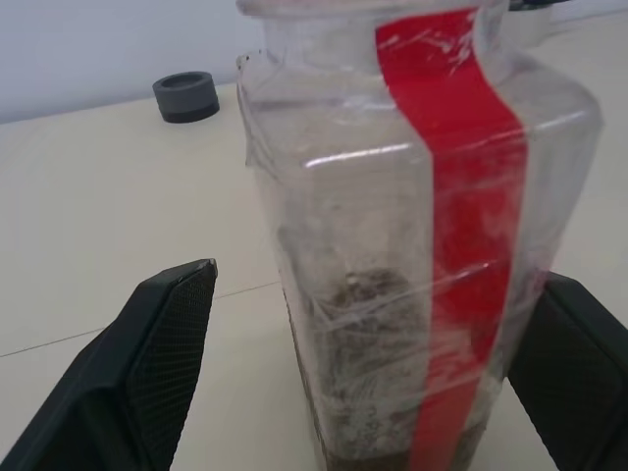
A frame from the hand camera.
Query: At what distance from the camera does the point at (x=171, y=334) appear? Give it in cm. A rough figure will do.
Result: 7 centimeters.
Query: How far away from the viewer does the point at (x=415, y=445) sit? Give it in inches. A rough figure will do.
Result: 3 inches.
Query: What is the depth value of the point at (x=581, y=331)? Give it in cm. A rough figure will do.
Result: About 6 centimeters.
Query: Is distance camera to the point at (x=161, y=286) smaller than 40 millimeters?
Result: no
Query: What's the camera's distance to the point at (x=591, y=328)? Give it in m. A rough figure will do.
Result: Roughly 0.06 meters from the viewpoint.
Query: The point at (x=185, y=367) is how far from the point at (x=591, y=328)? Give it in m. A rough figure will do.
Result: Straight line: 0.07 meters.
